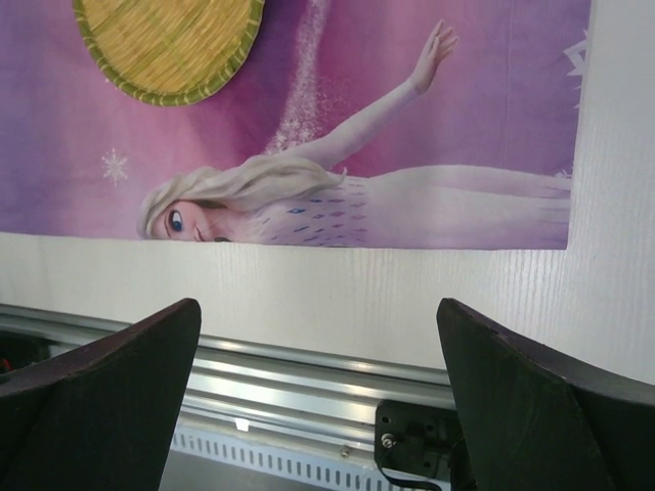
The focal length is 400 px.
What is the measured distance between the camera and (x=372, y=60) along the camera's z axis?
300mm

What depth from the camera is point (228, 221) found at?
0.37 meters

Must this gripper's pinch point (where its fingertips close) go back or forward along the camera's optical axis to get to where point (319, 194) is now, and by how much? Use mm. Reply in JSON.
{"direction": "forward", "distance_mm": 188}

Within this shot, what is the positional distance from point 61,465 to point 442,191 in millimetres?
287

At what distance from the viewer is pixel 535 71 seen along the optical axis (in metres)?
0.27

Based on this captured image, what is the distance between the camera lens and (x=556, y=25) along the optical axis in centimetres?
26.2

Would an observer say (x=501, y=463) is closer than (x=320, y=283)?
Yes

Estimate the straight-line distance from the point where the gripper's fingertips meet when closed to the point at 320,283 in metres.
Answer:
0.21

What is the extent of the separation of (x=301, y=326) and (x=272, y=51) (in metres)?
0.24

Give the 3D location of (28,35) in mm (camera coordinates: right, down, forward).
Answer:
(-285, -203, 378)

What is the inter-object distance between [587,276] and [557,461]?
0.885 feet

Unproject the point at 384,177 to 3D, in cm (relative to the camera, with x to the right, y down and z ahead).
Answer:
(4.5, -5.7, 31.9)

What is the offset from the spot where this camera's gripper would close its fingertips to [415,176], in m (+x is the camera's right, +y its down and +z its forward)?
(0.072, -0.076, 0.163)

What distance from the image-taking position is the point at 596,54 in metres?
0.26

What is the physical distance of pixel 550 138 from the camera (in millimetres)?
280

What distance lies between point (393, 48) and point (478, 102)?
7.4 centimetres

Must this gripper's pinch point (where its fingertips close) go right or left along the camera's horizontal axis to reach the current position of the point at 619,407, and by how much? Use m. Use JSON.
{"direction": "right", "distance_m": 0.047}

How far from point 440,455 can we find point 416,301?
0.15 metres

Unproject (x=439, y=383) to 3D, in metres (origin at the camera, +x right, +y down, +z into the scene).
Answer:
(0.100, 0.119, 0.355)

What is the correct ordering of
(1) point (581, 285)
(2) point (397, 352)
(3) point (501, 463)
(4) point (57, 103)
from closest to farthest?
1. (3) point (501, 463)
2. (1) point (581, 285)
3. (2) point (397, 352)
4. (4) point (57, 103)

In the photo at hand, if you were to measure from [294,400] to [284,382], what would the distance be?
0.86 inches

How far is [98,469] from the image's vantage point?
82 mm

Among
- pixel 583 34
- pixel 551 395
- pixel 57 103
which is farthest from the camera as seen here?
pixel 57 103

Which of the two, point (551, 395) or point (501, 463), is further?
point (501, 463)

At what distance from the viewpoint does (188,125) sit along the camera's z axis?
0.36 meters

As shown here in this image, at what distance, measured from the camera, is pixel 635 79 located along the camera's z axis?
258 millimetres

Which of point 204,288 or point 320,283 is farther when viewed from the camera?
point 204,288
